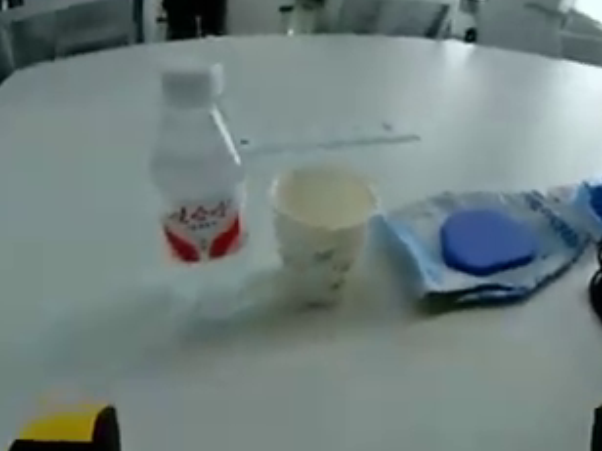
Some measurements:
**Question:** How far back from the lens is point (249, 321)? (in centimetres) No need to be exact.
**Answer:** It's about 30 centimetres away.

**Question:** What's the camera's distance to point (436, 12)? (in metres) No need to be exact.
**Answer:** Around 1.13 metres.

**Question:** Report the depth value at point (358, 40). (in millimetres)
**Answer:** Roughly 846 millimetres from the viewpoint.

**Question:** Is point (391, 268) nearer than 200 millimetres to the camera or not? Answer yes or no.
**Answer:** no

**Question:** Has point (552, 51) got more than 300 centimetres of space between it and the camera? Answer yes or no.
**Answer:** no

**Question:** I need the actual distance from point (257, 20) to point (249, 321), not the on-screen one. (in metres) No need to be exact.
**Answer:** Roughly 3.18 metres.

